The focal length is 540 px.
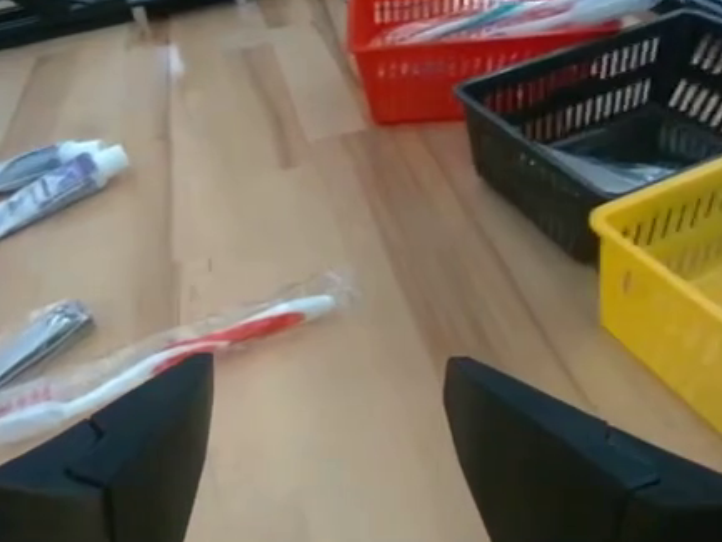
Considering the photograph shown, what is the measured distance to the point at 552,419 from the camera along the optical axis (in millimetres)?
81

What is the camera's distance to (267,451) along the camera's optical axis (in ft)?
0.678

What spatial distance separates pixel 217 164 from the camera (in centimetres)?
35.0

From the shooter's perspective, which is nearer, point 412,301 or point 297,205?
point 412,301

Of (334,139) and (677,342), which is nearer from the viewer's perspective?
(677,342)

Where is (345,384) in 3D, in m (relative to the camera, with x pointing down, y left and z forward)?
(0.047, 0.007, 0.228)

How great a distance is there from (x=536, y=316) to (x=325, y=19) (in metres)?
0.375

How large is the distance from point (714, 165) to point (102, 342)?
0.268m

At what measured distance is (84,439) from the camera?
63 mm

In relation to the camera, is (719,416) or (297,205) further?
(297,205)

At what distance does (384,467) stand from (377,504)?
14mm

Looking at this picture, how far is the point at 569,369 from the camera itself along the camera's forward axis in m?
0.229

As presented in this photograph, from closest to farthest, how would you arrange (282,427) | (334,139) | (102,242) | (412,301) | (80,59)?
(282,427) < (412,301) < (102,242) < (334,139) < (80,59)

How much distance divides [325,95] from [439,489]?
298 mm

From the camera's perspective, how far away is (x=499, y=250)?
11.00 inches

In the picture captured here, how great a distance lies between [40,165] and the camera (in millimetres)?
334

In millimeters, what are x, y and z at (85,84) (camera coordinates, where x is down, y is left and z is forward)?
(-166, 243, 455)

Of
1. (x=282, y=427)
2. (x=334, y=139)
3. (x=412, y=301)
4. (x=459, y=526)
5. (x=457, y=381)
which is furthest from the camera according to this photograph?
(x=334, y=139)

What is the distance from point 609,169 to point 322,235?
0.152m

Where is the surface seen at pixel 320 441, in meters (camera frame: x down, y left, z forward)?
(0.066, 0.016, 0.209)

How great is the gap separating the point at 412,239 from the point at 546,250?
6.4 cm

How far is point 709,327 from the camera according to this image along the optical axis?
7.09 inches

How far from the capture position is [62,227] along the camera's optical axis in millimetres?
312
